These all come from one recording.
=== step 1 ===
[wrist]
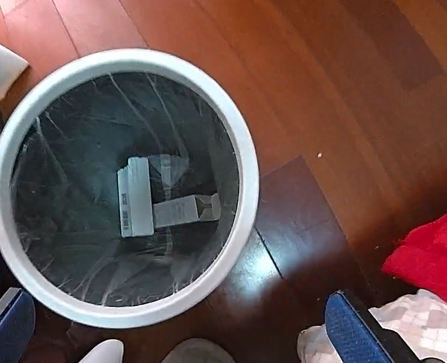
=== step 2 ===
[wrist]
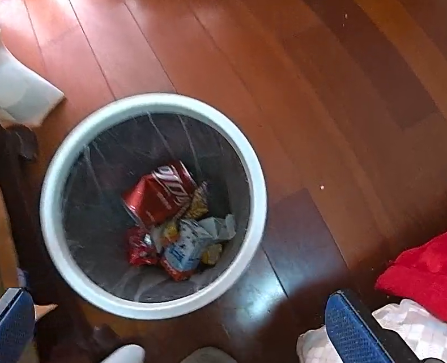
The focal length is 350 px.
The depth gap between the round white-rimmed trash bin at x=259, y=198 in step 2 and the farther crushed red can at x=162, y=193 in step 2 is 16.2 centimetres.
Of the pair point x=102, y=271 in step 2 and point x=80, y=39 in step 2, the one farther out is point x=80, y=39 in step 2.
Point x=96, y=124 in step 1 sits 38.3 centimetres from the camera.
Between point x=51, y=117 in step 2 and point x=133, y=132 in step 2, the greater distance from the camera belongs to point x=51, y=117 in step 2.
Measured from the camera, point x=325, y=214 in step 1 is 54.0 centimetres away.
